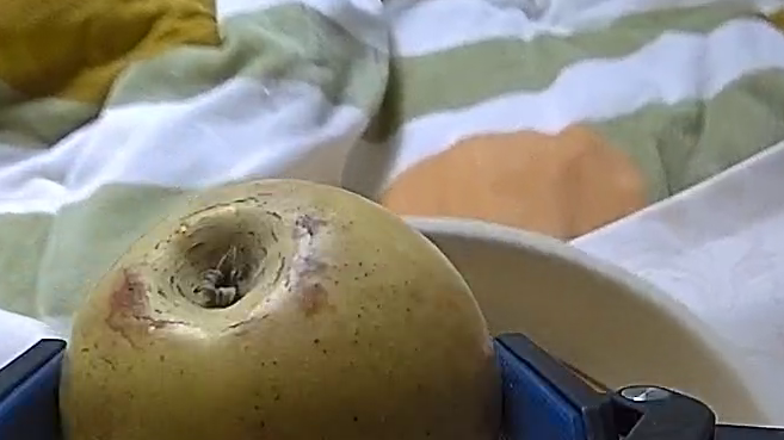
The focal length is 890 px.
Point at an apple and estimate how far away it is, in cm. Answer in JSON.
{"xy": [277, 391], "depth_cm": 11.1}
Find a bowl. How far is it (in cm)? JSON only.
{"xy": [616, 309], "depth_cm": 21.7}
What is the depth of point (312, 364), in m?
0.112
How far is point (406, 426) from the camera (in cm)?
11.4
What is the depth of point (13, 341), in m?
0.431
